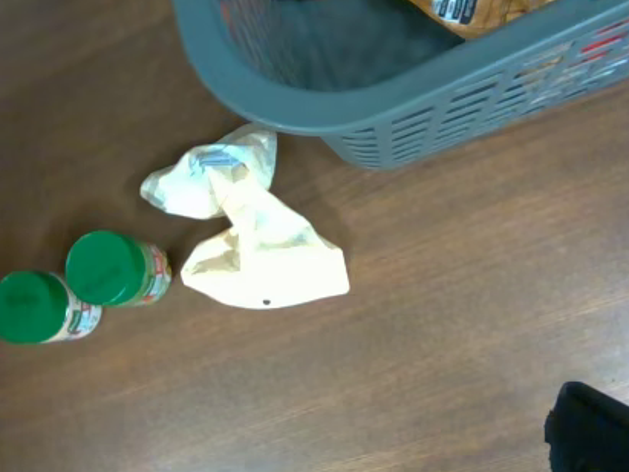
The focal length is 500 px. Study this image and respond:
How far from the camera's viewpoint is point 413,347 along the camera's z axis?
45.4 cm

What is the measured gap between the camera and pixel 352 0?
19.05 inches

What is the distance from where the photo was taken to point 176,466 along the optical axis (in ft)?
1.566

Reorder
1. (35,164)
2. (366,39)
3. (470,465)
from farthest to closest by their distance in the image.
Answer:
(35,164) → (366,39) → (470,465)

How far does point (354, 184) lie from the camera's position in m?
0.484

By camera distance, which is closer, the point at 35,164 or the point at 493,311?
the point at 493,311

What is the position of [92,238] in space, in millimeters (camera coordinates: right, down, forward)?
(-196, 2, 431)

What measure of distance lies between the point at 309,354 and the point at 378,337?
6.7 centimetres

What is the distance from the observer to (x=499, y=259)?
45.1 cm

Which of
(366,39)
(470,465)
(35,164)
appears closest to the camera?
(470,465)

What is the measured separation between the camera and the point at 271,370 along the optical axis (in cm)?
47.3

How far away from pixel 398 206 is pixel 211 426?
0.278 meters

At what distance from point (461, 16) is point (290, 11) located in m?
0.169

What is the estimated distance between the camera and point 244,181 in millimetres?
442

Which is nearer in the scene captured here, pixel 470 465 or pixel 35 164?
pixel 470 465

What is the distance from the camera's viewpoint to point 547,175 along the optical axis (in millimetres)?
454

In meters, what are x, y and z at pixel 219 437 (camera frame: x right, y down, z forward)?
(-0.092, 0.195, 0.474)

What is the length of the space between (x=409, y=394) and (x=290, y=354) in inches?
4.53

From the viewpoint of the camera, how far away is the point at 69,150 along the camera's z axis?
0.547 metres

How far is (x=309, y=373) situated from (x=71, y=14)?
49.0 cm

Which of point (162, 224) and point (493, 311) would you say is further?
point (162, 224)

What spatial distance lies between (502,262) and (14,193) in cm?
52.5

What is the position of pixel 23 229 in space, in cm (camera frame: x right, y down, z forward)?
(-32.7, -0.8, 54.4)
